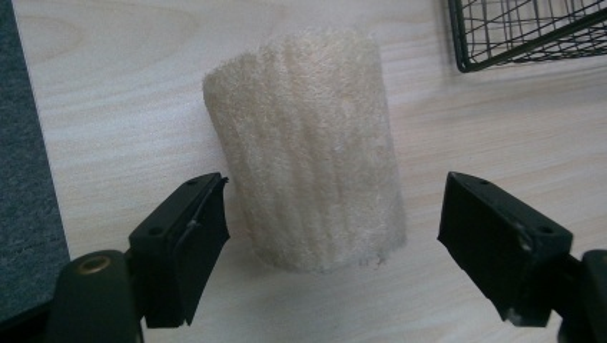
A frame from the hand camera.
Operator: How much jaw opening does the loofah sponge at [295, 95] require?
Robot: About 5.6 cm across.
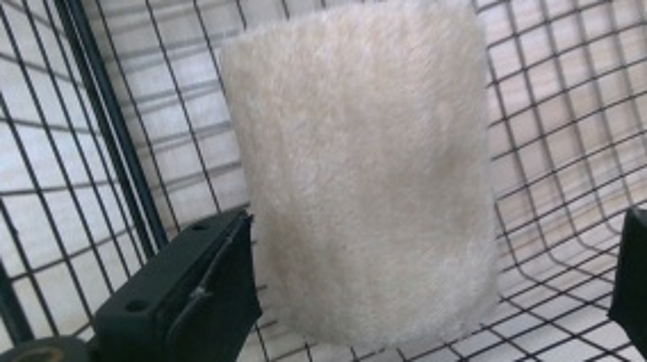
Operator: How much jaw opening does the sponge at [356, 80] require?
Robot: About 5.4 cm across.
